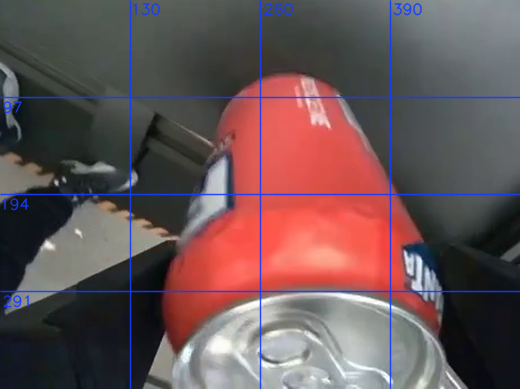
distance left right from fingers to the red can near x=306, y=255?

left by 0.5 centimetres

